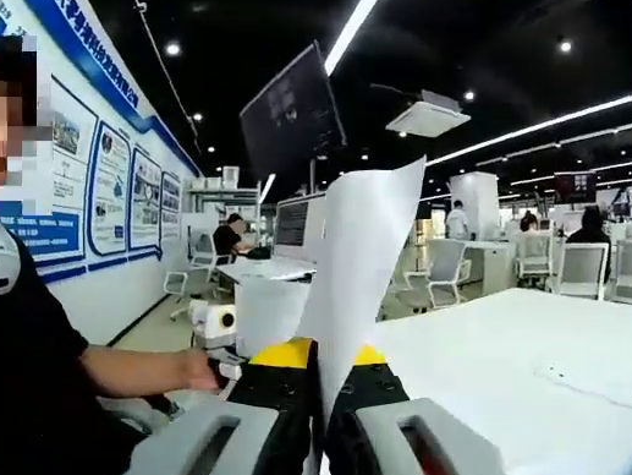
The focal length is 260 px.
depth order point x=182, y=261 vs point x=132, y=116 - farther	point x=182, y=261
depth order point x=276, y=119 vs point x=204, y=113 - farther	point x=204, y=113
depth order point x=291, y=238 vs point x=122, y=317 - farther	point x=122, y=317
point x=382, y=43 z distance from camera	2.0 meters
